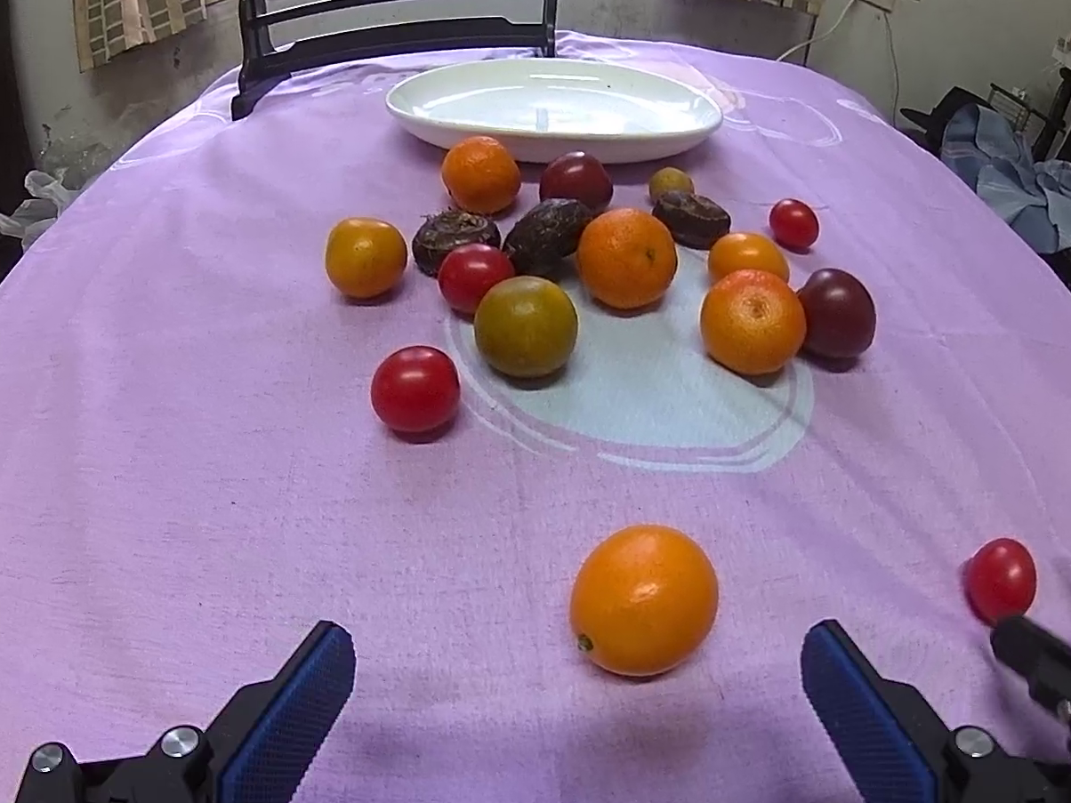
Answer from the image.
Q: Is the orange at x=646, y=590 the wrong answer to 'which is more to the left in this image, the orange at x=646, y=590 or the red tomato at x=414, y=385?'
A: yes
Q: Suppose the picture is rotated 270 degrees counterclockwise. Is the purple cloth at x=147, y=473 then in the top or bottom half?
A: top
